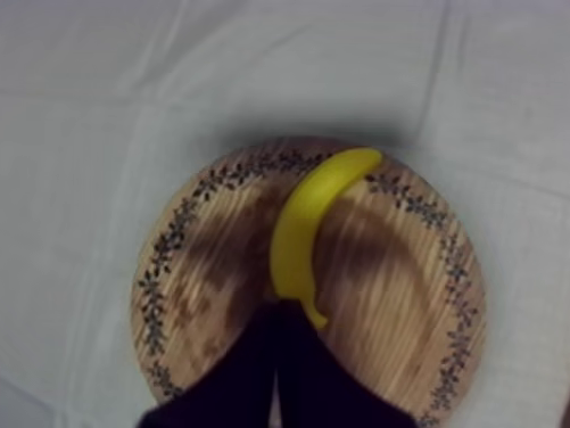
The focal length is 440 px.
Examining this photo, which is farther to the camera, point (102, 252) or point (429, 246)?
point (102, 252)

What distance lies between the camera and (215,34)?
0.407m

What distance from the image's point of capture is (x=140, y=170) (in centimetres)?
40.6

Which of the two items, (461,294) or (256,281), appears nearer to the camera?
(461,294)

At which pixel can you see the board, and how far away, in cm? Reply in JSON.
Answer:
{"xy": [394, 303], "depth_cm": 35.7}

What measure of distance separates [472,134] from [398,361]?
208mm

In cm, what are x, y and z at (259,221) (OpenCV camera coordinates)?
(-2.1, 0.6, 38.0)

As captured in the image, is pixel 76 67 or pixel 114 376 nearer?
pixel 114 376

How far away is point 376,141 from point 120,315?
28.7 centimetres

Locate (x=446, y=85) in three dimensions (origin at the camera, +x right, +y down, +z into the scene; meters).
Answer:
(0.146, -0.116, 0.369)

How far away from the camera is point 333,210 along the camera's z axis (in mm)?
371

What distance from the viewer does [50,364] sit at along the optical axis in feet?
1.327

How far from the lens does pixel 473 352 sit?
332mm

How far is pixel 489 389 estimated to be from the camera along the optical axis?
0.341 metres

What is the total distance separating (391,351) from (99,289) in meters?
0.279

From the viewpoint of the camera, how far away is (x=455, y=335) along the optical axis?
338 millimetres

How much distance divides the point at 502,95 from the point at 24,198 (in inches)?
19.64

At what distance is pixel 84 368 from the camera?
0.398 m
